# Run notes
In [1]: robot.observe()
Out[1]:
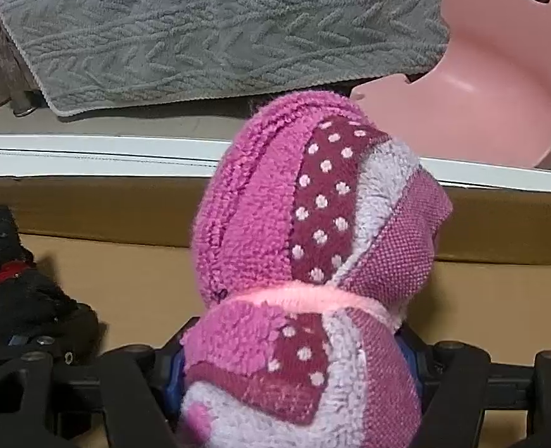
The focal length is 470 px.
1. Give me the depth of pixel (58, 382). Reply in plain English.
Its depth is about 8.4 cm.
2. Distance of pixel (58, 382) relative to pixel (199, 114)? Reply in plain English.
Close to 99.2 cm.
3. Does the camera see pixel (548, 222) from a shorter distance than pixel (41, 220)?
yes
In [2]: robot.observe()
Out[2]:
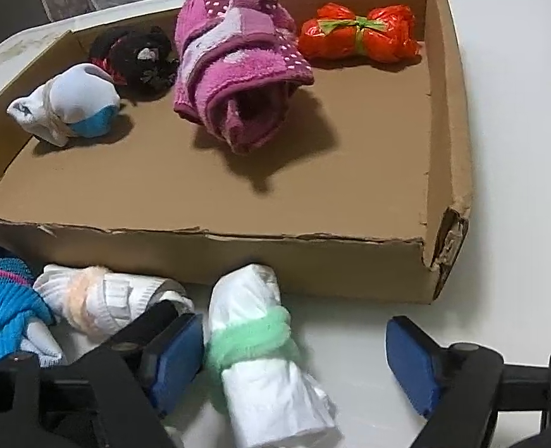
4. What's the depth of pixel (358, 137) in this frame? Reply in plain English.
It's 24.8 cm away.
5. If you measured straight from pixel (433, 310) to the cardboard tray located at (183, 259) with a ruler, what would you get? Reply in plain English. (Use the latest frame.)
9.9 cm or so.
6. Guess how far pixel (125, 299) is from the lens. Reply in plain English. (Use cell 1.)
Maybe 20.7 cm.
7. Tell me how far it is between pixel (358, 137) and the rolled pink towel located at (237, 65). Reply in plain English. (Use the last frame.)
Estimated: 7.6 cm.
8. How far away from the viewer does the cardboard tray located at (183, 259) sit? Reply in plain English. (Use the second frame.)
Close to 17.8 cm.
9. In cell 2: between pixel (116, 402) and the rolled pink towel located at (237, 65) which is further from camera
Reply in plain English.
Farther: the rolled pink towel located at (237, 65)
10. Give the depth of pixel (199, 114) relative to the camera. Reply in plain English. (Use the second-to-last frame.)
It's 102.9 cm away.
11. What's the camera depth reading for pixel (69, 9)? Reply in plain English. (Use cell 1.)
Depth: 87.2 cm.
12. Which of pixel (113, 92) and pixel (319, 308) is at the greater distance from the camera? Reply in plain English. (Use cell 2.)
Pixel (113, 92) is further away.
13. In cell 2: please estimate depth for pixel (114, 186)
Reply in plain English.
Around 26.7 cm.
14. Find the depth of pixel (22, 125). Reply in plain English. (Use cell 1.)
About 117.8 cm from the camera.
